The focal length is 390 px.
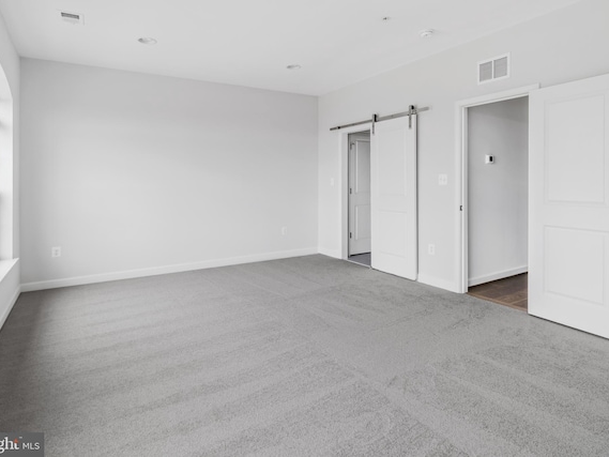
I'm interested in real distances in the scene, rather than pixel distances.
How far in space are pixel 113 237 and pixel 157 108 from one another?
5.83 ft

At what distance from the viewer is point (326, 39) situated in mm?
3951

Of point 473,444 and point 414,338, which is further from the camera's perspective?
point 414,338

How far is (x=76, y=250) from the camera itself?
481cm

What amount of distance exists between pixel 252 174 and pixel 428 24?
3258 millimetres

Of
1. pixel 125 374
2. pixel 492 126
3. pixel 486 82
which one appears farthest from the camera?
pixel 492 126

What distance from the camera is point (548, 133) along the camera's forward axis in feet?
10.6

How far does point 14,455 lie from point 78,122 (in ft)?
13.2

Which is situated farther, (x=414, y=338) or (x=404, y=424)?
(x=414, y=338)

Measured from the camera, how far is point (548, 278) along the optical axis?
331cm

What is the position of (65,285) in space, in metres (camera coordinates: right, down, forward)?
(-2.90, 0.69, 4.77)

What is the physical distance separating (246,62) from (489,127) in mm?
2982

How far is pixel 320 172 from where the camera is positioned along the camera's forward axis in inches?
258

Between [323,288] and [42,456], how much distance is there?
10.1ft

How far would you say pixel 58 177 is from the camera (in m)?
4.66

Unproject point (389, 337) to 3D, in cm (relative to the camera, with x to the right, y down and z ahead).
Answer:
(66, 86, 302)

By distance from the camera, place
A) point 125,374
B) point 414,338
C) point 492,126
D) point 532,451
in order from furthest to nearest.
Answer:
point 492,126 > point 414,338 > point 125,374 > point 532,451

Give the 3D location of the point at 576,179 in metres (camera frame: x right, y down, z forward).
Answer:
(2.17, -0.39, 3.05)

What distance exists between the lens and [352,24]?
3581 millimetres

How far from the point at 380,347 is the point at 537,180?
2.01m

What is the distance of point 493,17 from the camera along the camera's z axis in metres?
3.40

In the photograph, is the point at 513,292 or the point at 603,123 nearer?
the point at 603,123

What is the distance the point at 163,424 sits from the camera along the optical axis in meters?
1.97
